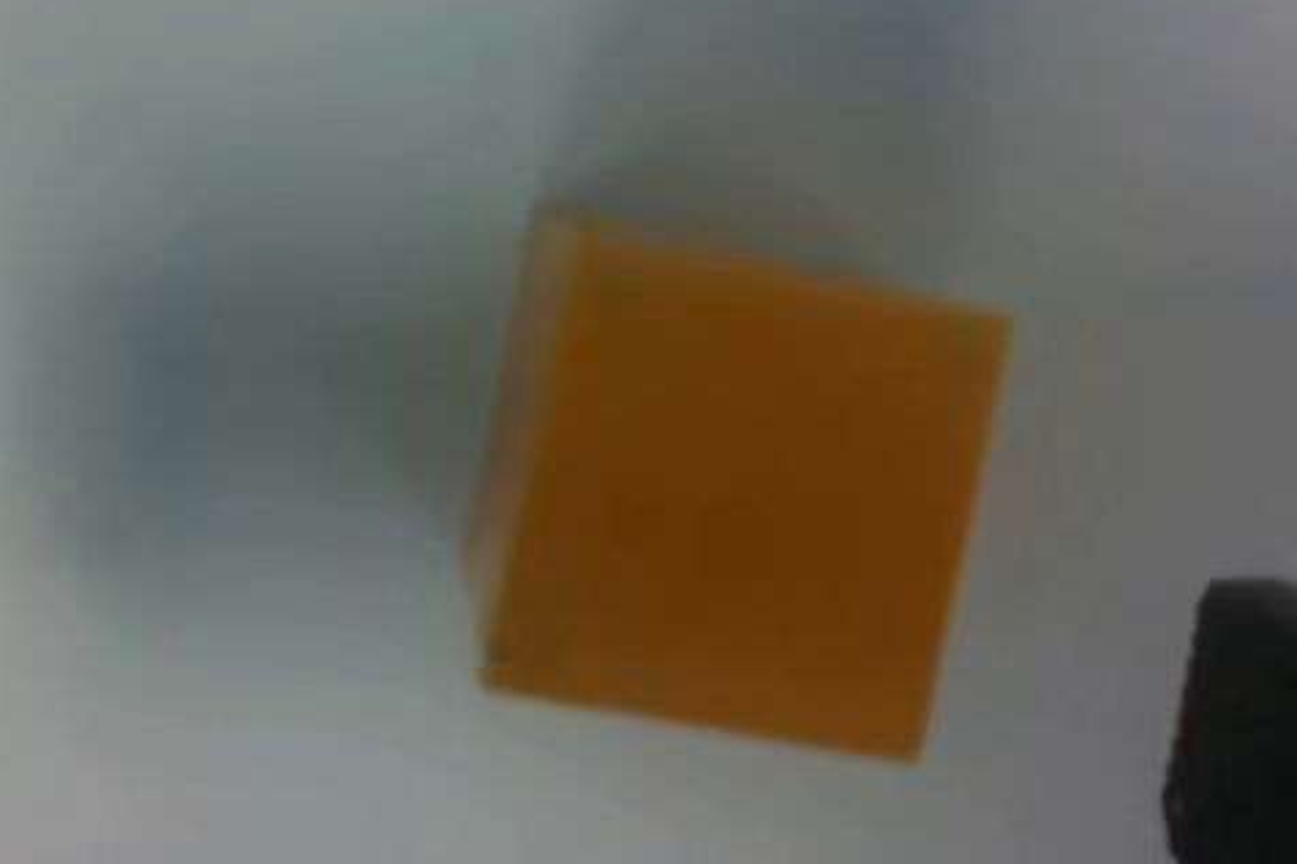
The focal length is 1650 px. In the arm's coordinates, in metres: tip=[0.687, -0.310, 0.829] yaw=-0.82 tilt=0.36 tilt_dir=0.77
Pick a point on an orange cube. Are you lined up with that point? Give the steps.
Orange cube: pixel (742, 497)
Spot straight below the gripper: (434, 516)
Offset right in the picture ≈ 0.025 m
Offset up in the picture ≈ 0.011 m
Picture right, in the arm's axes = (cos(yaw), sin(yaw)) = (cos(-0.82), sin(-0.82)) = (0.682, -0.731)
Picture up, in the arm's axes = (-sin(yaw), cos(yaw)) = (0.731, 0.682)
Move = offset right × picture right + offset up × picture up = 0.025 × (0.682, -0.731) + 0.011 × (0.731, 0.682) = (0.025, -0.011) m
Target = tip + move = (0.687, -0.310) + (0.025, -0.011) = (0.712, -0.321) m
Length of the move = √(0.025² + (-0.011)²) = 0.027 m
Lined up (within 0.02 m)? 0.027 ≥ 0.02, so no
